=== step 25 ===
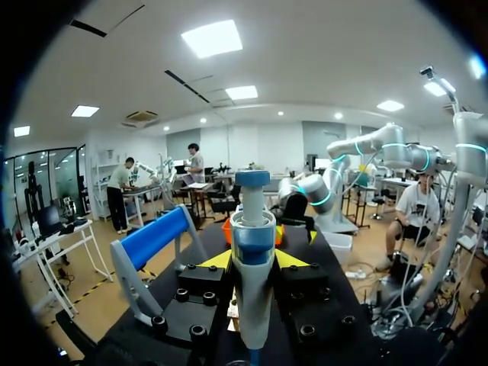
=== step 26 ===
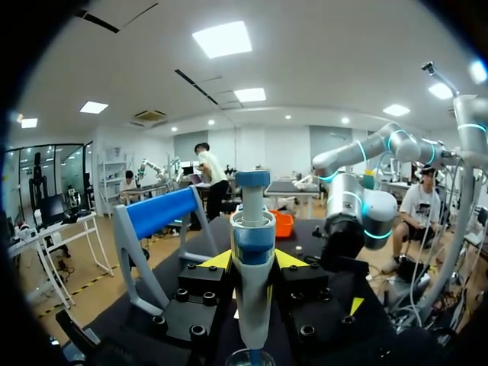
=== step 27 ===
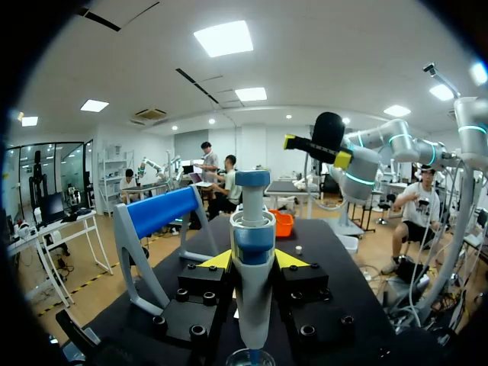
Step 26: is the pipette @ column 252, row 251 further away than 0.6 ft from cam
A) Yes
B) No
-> B) No
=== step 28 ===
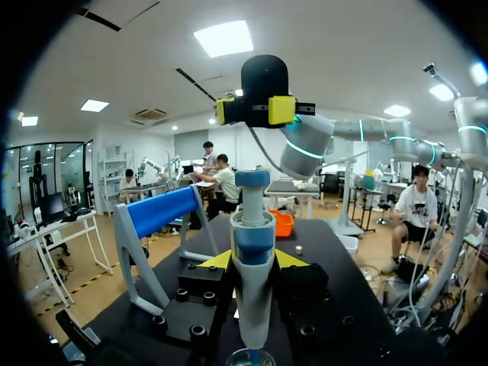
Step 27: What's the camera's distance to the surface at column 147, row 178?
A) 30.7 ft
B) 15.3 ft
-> B) 15.3 ft
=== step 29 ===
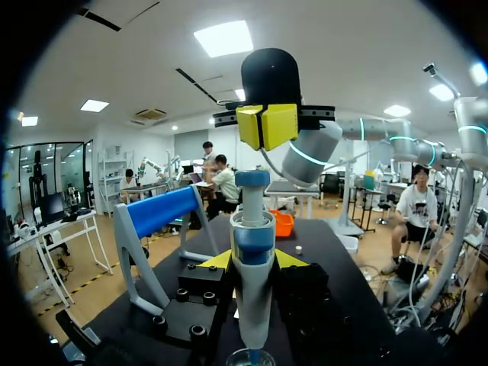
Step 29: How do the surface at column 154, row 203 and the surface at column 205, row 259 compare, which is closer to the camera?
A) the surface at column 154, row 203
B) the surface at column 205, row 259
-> A) the surface at column 154, row 203
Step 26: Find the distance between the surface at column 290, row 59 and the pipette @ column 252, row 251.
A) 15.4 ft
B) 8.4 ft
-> B) 8.4 ft
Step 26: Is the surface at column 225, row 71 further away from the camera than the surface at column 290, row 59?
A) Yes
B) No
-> A) Yes
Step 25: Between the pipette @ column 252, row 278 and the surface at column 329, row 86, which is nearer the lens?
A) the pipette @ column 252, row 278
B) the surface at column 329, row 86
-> A) the pipette @ column 252, row 278
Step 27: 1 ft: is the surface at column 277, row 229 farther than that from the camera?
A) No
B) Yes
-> B) Yes
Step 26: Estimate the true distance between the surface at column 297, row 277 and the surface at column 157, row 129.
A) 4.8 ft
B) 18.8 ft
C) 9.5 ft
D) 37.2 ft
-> B) 18.8 ft
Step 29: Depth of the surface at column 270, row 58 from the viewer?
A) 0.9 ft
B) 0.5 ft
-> B) 0.5 ft
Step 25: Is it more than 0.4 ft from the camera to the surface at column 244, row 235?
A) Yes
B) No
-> B) No
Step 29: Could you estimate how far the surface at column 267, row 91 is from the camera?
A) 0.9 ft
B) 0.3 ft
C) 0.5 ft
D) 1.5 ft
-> C) 0.5 ft
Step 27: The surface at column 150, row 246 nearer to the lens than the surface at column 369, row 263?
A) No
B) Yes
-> A) No
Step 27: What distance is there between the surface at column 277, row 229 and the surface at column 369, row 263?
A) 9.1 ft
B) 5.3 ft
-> B) 5.3 ft
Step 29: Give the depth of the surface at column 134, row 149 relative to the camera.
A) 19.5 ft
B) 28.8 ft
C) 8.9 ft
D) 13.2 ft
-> D) 13.2 ft
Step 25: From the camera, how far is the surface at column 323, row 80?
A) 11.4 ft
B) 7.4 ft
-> B) 7.4 ft
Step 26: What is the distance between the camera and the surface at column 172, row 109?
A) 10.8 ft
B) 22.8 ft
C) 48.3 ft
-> A) 10.8 ft
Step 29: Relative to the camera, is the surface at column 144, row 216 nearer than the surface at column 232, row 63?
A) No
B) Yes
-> B) Yes
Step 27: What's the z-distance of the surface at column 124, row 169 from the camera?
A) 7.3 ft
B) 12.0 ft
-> B) 12.0 ft
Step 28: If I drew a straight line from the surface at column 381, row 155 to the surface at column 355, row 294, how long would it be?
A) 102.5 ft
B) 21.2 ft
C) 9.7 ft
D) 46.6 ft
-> B) 21.2 ft
